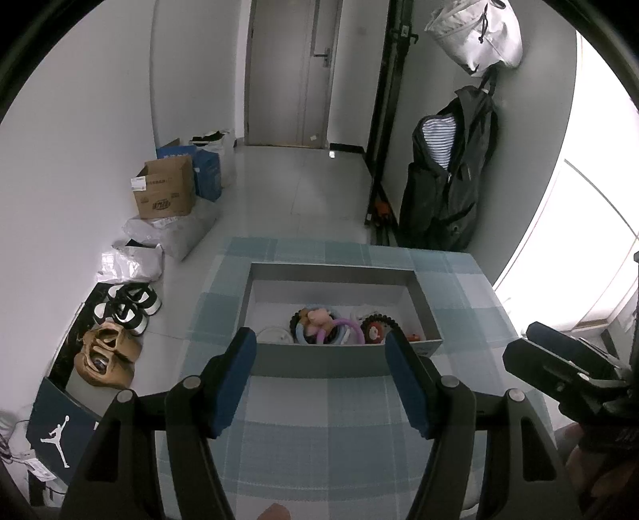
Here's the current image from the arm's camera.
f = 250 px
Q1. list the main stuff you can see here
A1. A checked tablecloth, an open grey box of hair ties or bracelets, shoes, cardboard boxes, plastic bags, hanging bags, a door and black gripper jaws.

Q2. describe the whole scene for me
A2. The camera looks over a table with a blue-grey and white checked cloth, with an open grey box of colourful bands between the dark gripper jaws. Behind it is a hallway with a pale tiled floor and a closed door at the end. Shoes, boxes and plastic bags line the left wall, and bags hang on the right.

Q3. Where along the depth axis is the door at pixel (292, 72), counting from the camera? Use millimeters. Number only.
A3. 1738

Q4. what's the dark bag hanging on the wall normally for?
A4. It's for carrying personal belongings around.

